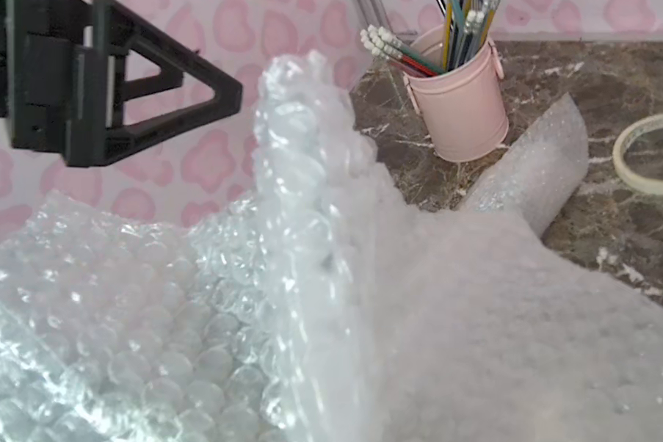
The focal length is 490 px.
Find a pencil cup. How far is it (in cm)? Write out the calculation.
Pixel: (457, 100)
Edges: (425, 123), (500, 92)
Size in the image = √((500 - 425)² + (123 - 92)²) = 81 px
Real size ≈ 8.6 cm
Depth = focal length · real size / size in the image = 490 · 8.6 / 81 = 52.0 cm
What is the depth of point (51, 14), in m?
0.201
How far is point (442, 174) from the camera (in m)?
0.581
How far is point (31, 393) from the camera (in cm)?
14.3
